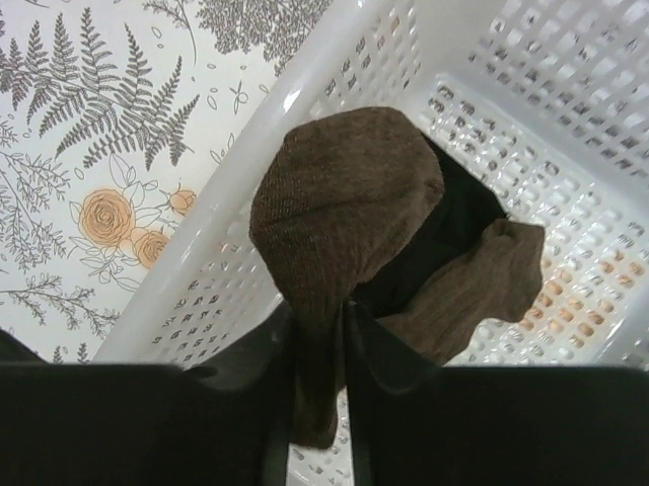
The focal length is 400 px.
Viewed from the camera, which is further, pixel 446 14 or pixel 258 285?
pixel 258 285

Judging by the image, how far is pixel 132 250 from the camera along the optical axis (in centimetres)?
27.3

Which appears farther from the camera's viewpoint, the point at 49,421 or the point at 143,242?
the point at 143,242

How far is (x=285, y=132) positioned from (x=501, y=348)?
19.4 cm

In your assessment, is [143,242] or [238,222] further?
[143,242]

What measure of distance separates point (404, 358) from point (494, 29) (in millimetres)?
190

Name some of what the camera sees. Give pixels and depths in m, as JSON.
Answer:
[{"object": "dark brown sock", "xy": [344, 192], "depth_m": 0.126}]

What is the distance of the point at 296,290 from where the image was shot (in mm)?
122

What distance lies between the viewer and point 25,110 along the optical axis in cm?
27.3

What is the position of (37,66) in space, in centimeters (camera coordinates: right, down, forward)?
(-19.7, -12.4, 27.0)

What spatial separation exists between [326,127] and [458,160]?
0.143 metres

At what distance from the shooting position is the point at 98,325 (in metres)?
0.279

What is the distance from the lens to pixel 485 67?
22.3 centimetres

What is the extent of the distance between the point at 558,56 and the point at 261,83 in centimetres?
16.9

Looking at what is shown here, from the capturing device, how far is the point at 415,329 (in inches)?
8.53

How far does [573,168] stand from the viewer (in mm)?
241

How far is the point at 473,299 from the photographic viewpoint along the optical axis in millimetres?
218

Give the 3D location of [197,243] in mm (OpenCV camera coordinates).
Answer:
(-51, -2, 159)
